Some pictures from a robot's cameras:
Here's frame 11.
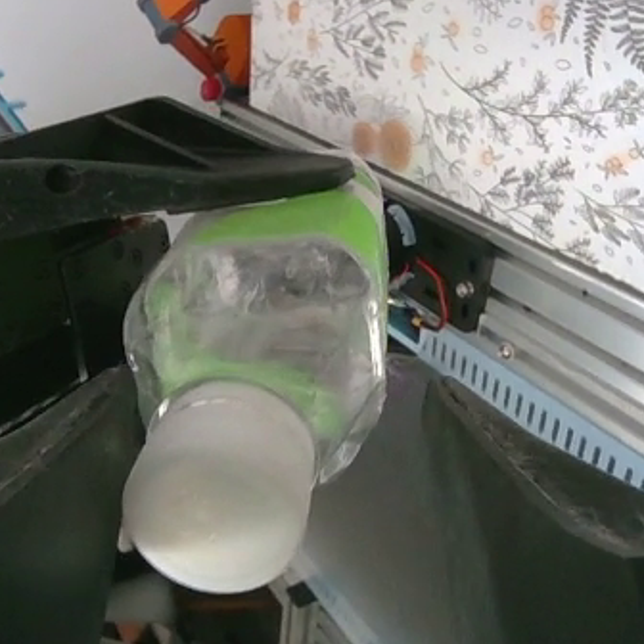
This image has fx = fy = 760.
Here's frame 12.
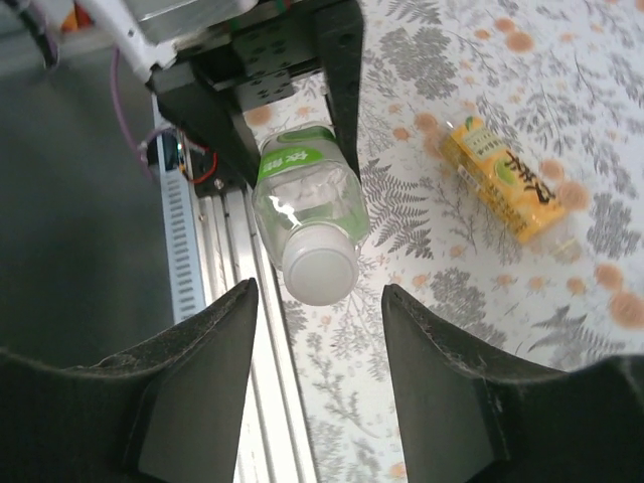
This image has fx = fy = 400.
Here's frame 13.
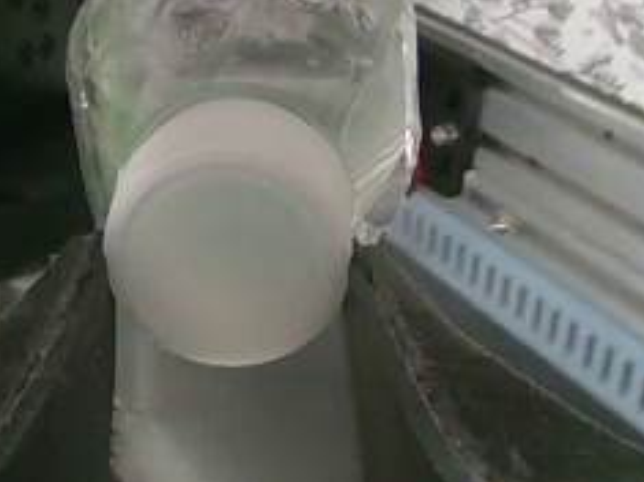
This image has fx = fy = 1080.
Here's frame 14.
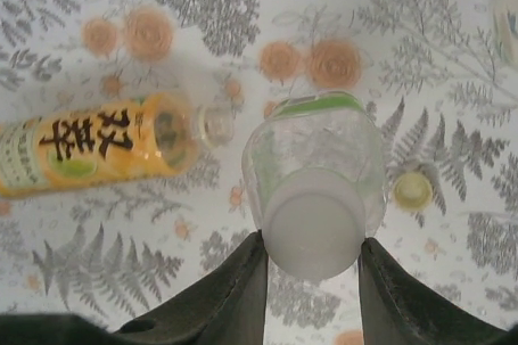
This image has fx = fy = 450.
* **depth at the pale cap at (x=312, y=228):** 137 millimetres.
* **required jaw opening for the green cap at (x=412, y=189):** 30 millimetres.
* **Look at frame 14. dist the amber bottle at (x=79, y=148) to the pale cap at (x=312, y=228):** 249 millimetres.
